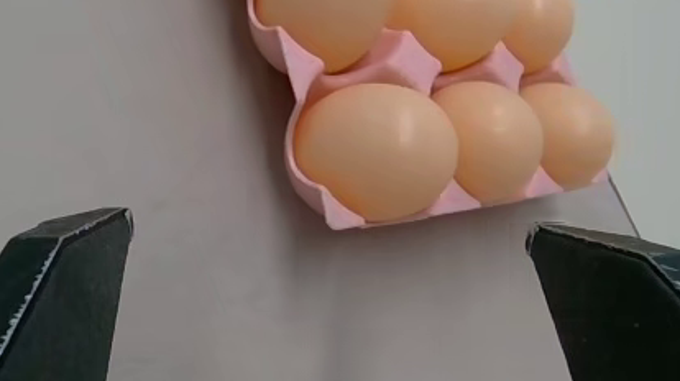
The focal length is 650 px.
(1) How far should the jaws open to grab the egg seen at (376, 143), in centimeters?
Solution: 4.2 centimeters or so.
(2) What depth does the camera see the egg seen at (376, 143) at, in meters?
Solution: That's 0.174 meters.
